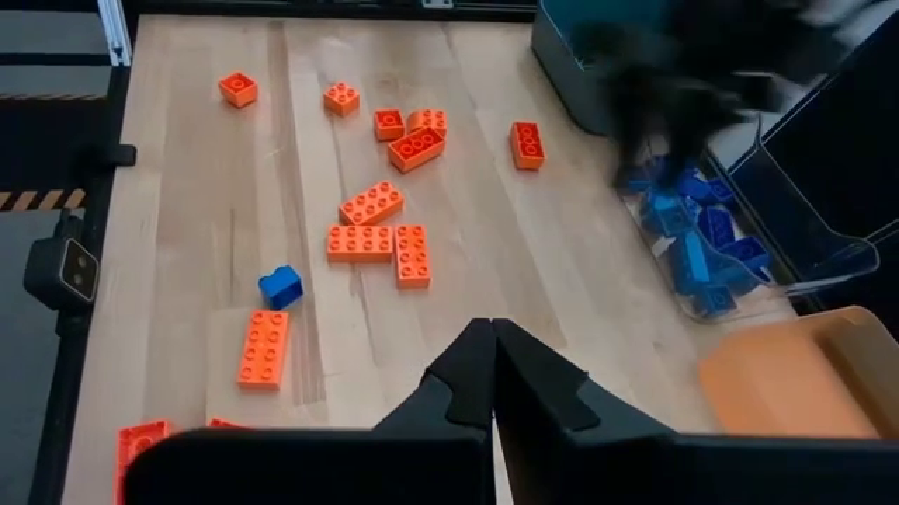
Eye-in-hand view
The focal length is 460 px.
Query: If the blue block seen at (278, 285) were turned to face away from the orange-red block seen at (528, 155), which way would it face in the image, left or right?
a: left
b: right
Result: a
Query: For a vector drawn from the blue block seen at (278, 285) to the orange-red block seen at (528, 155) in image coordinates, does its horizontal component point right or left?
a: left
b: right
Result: b
